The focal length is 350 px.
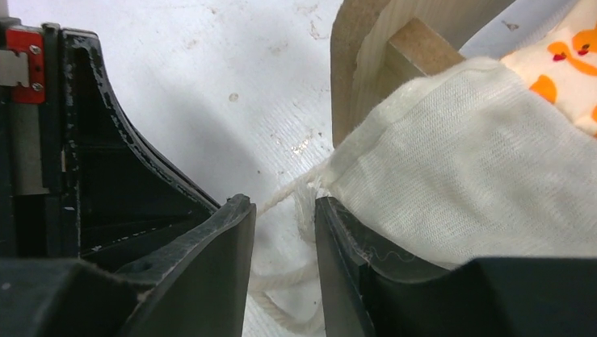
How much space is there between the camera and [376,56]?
0.387 ft

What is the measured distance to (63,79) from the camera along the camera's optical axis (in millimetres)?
101

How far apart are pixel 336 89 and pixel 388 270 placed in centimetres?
8.4

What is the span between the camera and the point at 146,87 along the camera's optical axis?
257mm

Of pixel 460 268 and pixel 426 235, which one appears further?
pixel 426 235

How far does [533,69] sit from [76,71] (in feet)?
0.46

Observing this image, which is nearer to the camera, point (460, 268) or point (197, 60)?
point (460, 268)

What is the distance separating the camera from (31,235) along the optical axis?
0.11 metres

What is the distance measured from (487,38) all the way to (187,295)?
254 mm

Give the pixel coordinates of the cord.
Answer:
[294, 188]

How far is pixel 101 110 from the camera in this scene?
114 millimetres

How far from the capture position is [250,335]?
208mm

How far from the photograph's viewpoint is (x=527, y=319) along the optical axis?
31mm

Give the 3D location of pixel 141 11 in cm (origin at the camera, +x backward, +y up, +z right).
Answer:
(-27.5, 12.7, -12.7)

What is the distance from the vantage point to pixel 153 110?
25.2cm

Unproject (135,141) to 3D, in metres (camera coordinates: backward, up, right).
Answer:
(-0.126, 0.010, -0.060)

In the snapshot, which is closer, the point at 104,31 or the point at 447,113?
the point at 447,113

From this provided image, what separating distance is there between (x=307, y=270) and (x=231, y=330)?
0.11 meters
